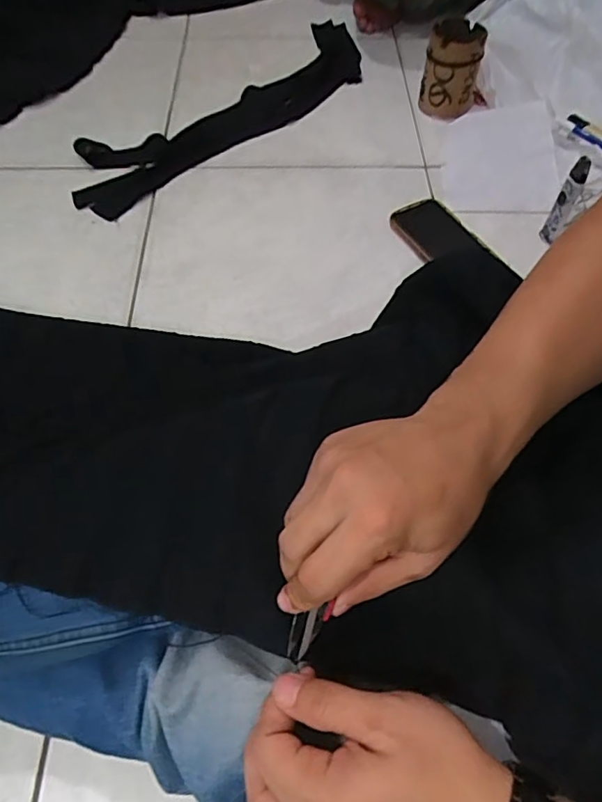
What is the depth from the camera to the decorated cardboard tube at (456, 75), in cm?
83.8
